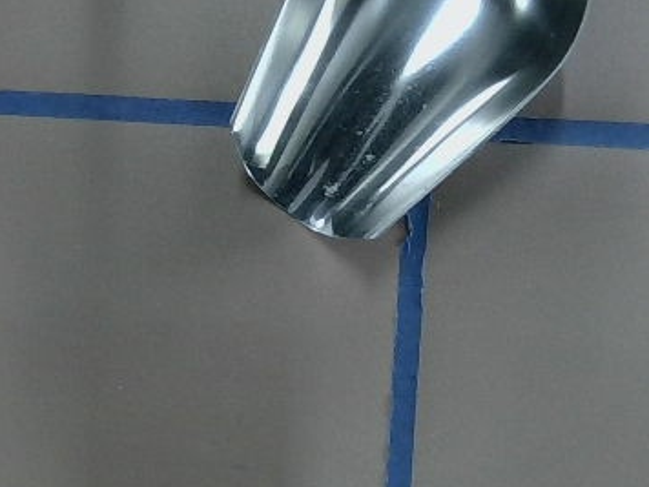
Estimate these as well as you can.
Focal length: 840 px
distance camera the point at [210, 216]
I need it in m. Round it. Leave out the unit.
=> 0.33
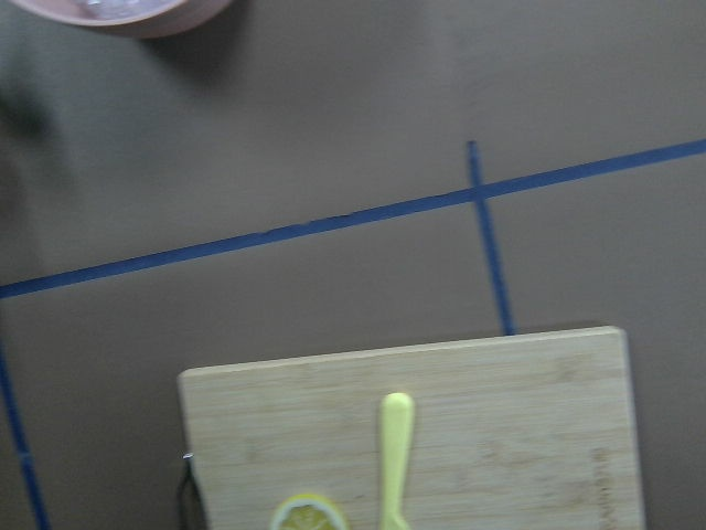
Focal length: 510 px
distance camera the point at [2, 119]
I need it in m. Round it. Leave out the unit.
=> 0.40
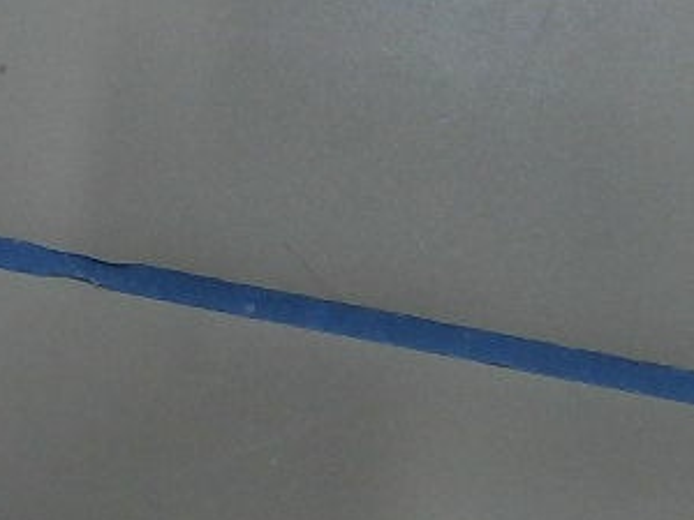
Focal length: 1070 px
distance camera the point at [119, 338]
I need it in m. Round it. Leave out the unit.
=> 0.33
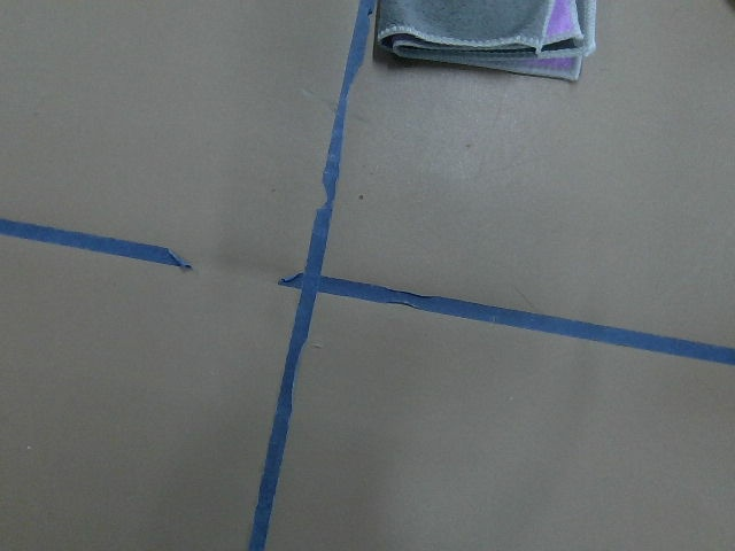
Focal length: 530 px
distance camera the point at [110, 470]
I need it in m. Round it. Leave out the unit.
=> 0.31
